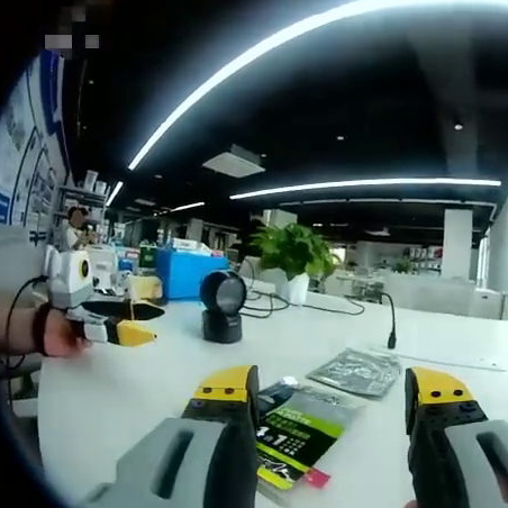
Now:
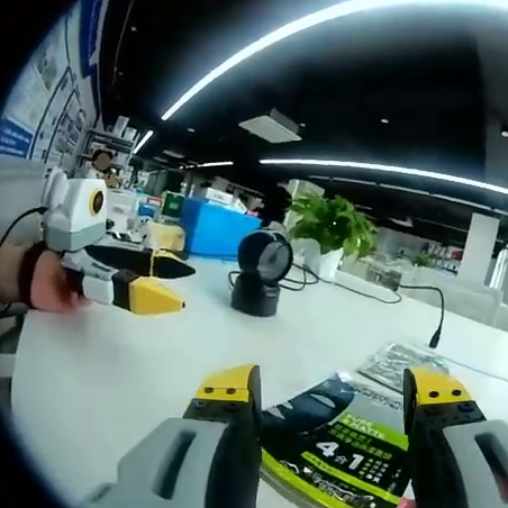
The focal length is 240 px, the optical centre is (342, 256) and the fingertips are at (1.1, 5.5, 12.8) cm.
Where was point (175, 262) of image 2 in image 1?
[149, 307]
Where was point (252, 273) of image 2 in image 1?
[215, 308]
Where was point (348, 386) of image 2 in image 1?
[291, 387]
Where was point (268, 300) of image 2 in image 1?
[230, 329]
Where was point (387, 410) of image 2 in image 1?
[320, 404]
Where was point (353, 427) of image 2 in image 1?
[285, 416]
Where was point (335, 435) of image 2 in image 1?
[269, 422]
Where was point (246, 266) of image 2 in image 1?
[209, 303]
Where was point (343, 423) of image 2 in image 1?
[278, 413]
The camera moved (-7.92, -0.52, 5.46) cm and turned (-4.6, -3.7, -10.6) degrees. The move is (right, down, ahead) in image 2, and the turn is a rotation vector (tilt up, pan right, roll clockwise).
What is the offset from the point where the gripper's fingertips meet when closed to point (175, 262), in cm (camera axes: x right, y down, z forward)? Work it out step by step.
Match in image 1: (149, 307)
Lens distortion: too large to triangulate
Depth: about 21.6 cm
Right of the camera: about -18.3 cm
Down from the camera: about 0.6 cm
From the fingertips = (right, down, depth) - fingertips = (-18.3, 0.6, 21.6) - (1.1, 5.5, 12.8) = (-19.4, -4.9, 8.8) cm
Between the fingers? no
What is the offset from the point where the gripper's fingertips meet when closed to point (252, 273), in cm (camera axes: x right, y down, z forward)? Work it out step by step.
Match in image 1: (215, 308)
Lens distortion: too large to triangulate
Depth: about 34.5 cm
Right of the camera: about -13.7 cm
Down from the camera: about 2.6 cm
From the fingertips = (right, down, depth) - fingertips = (-13.7, 2.6, 34.5) - (1.1, 5.5, 12.8) = (-14.8, -2.9, 21.7) cm
Between the fingers? no
